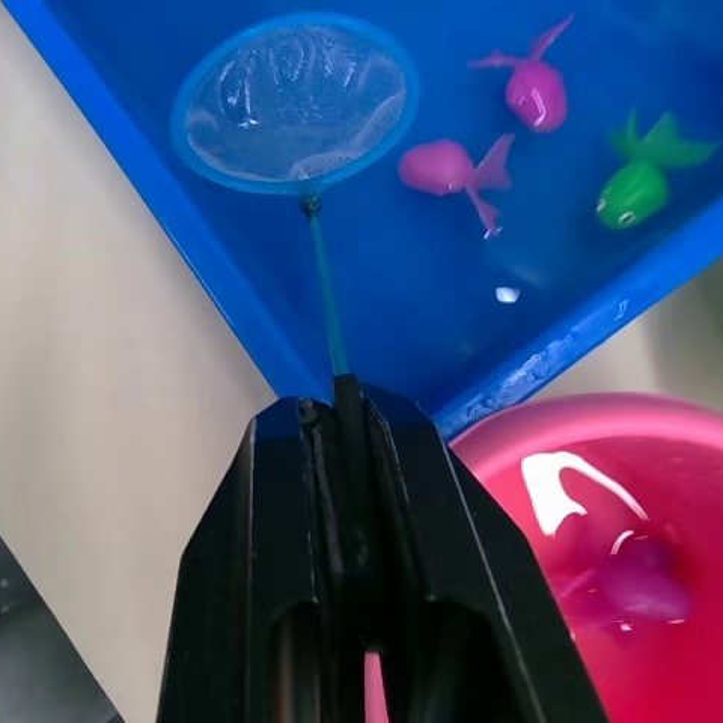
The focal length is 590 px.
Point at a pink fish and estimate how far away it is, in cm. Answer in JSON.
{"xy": [440, 169], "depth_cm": 19.5}
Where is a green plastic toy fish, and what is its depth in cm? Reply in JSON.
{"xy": [634, 195], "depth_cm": 18.2}
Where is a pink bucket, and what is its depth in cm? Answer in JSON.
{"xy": [594, 473], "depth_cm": 17.5}
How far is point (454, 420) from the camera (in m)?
0.157
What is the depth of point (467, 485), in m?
0.067
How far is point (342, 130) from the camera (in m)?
0.178
